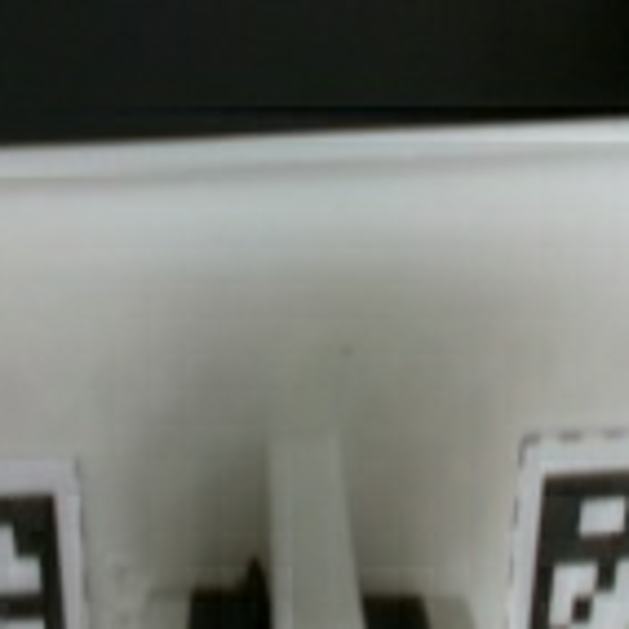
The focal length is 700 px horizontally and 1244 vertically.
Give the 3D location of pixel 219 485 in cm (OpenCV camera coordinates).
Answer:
(-1.1, 1.1, 8.3)

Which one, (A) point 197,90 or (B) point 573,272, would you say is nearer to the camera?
(B) point 573,272

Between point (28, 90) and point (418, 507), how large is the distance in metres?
0.09

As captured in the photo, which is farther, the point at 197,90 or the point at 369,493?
the point at 197,90

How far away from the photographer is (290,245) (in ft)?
0.25

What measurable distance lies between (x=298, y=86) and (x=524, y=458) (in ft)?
0.22

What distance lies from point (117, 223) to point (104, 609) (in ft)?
0.09

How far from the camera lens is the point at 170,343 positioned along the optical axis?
78 mm

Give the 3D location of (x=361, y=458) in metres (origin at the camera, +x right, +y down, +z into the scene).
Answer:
(0.005, 0.010, 0.084)

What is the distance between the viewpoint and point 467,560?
0.289 ft

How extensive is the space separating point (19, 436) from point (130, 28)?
0.07m

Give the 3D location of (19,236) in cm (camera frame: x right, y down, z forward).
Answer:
(-3.2, -0.5, 7.4)

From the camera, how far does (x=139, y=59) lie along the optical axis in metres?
0.13

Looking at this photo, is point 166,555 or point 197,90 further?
point 197,90

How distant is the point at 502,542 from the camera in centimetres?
8.8

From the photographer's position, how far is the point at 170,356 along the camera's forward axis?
0.08m

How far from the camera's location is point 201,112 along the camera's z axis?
5.40 inches

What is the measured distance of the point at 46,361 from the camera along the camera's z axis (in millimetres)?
77

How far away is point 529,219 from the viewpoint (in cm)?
7.8
